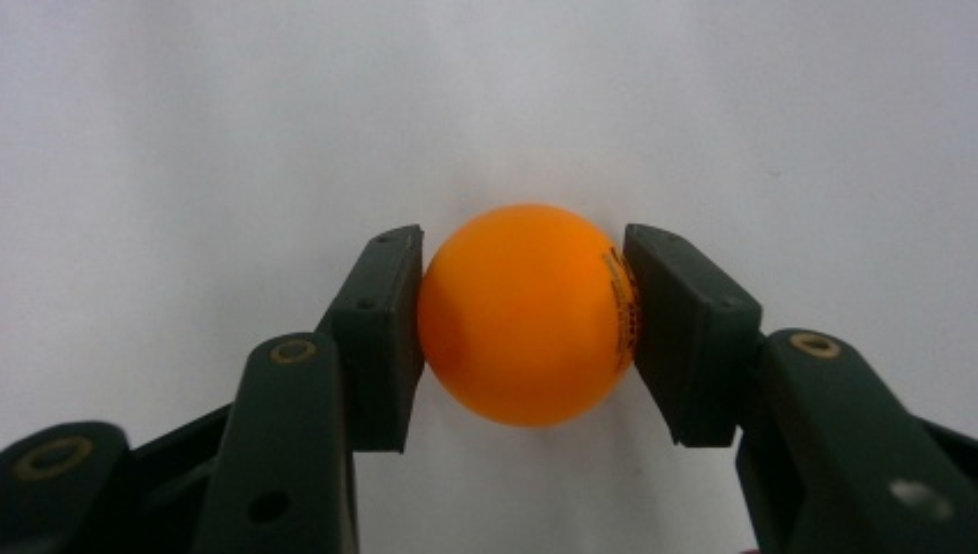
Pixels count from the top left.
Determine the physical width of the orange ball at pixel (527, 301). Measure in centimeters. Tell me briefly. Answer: The breadth of the orange ball at pixel (527, 301) is about 3.9 cm.
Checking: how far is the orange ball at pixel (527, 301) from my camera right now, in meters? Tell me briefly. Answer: The camera sees the orange ball at pixel (527, 301) at a depth of 0.084 m.
